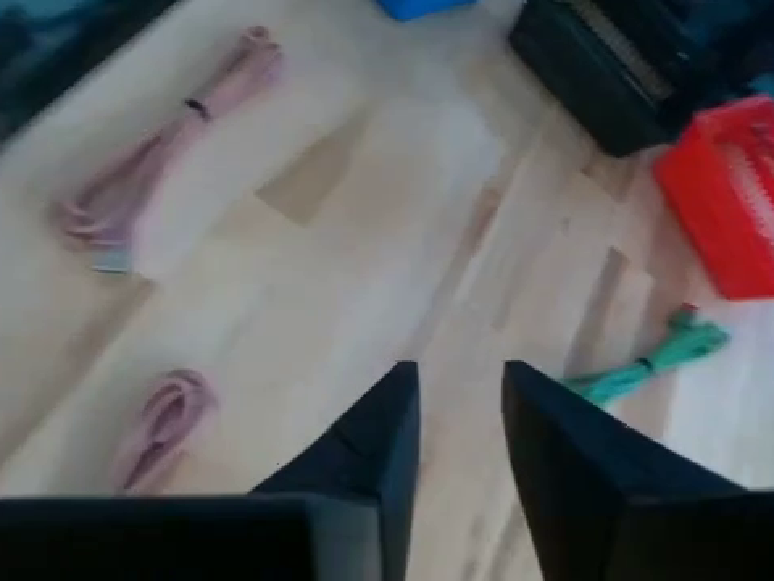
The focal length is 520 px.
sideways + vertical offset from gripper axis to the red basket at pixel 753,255 Right: 23.7 cm, down: 5.5 cm.
